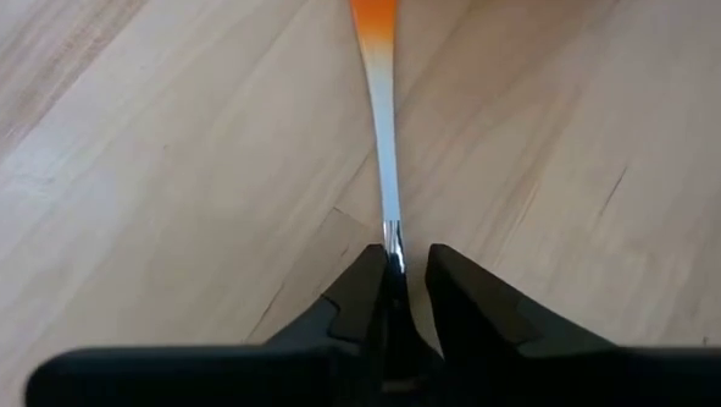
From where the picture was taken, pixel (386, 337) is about 9.8 centimeters away.
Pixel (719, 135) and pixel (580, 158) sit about 4.2 centimeters from each other.
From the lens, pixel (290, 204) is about 11.0 centimeters away.
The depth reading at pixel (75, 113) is 12.0 centimeters.
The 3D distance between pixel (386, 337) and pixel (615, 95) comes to 9.7 centimeters.
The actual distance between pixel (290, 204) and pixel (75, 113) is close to 7.3 centimeters.
